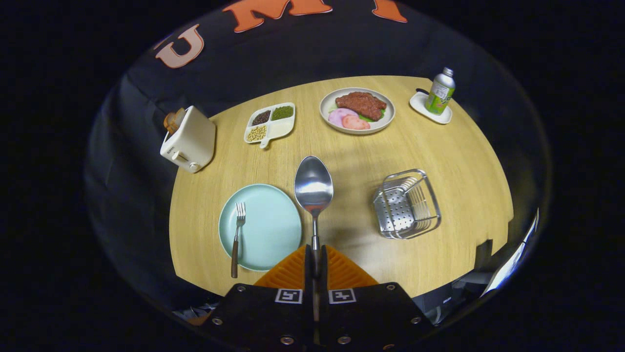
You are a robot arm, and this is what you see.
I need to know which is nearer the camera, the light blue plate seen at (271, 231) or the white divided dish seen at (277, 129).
Looks like the light blue plate.
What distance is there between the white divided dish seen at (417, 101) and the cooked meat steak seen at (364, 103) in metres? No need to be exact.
The distance is about 0.20 meters.
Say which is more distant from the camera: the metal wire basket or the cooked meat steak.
The cooked meat steak sits farther back.
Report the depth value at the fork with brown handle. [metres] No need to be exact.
Approximately 0.34 meters.
